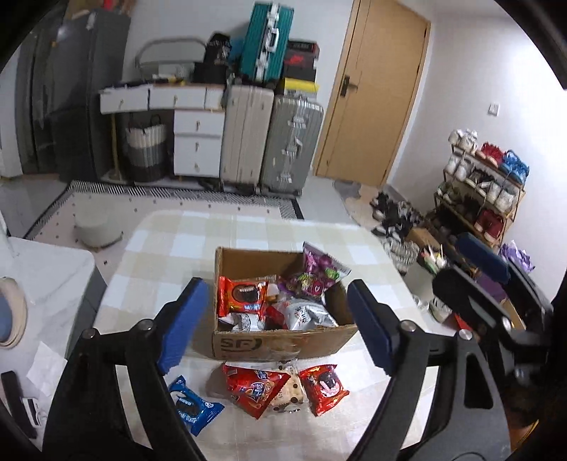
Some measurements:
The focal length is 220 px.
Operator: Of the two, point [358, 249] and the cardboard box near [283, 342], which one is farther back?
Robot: That's point [358, 249].
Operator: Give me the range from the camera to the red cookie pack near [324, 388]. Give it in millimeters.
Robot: The camera is 296 mm from the red cookie pack near [324, 388].
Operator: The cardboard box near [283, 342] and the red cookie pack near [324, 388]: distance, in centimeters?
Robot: approx 13.2 cm
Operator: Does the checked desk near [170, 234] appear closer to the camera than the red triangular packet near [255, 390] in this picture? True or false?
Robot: false
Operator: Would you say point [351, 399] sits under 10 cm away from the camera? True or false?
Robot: false
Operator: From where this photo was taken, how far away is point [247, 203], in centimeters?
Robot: Approximately 186.0 cm.
